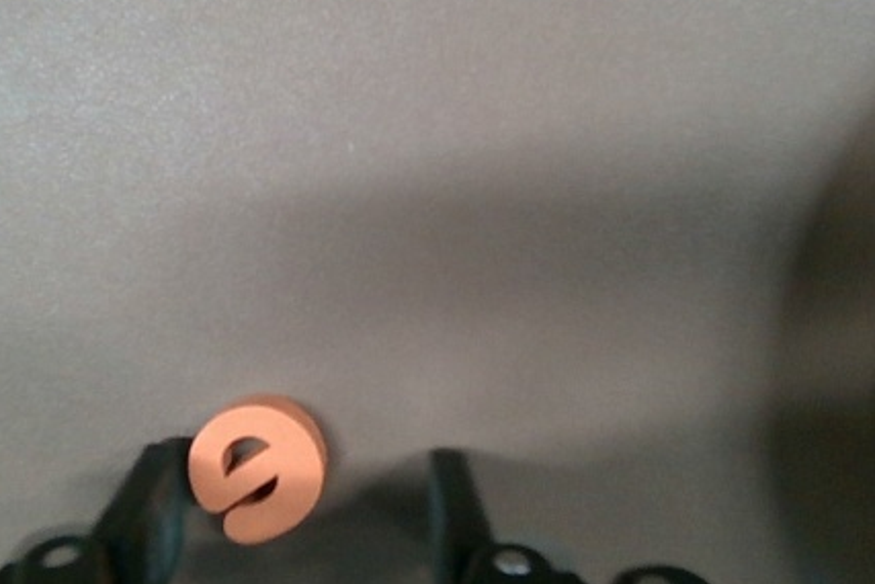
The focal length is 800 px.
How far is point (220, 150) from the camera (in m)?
0.15
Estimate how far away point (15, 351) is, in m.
0.16
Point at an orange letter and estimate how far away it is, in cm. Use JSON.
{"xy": [257, 468], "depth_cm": 14.8}
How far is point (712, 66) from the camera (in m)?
0.14
